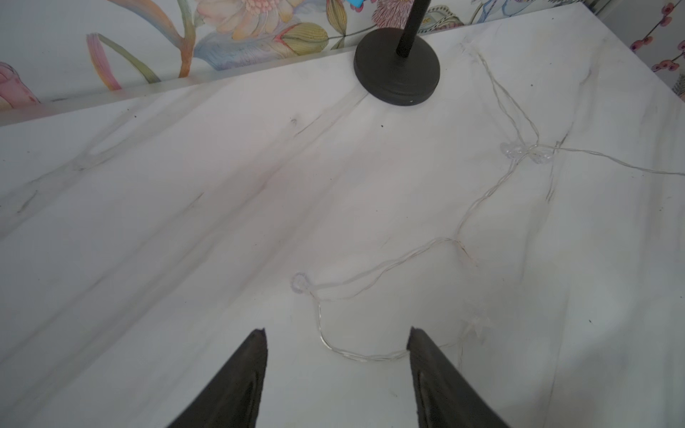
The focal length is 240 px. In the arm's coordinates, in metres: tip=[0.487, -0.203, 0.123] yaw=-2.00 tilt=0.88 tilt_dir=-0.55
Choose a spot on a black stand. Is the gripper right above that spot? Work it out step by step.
Black stand: pixel (398, 73)
Spot straight below the gripper: (320, 331)
Error right in the image ≈ 0.084 m
Error up in the image ≈ 0.258 m
Image right, in the arm's axes = (cos(yaw), sin(yaw)) = (cos(-2.00), sin(-2.00)) = (-0.416, -0.909)
Image up, in the arm's axes = (-sin(yaw), cos(yaw)) = (0.909, -0.416)
Move = error right × image right + error up × image up = 0.084 × (-0.416, -0.909) + 0.258 × (0.909, -0.416) = (0.200, -0.184) m
New position = tip + move = (0.487, -0.203) + (0.200, -0.184) = (0.687, -0.387) m
Length of the move = √(0.200² + (-0.184)²) = 0.272 m
Lined up (within 0.02 m)? 0.272 ≥ 0.02, so no
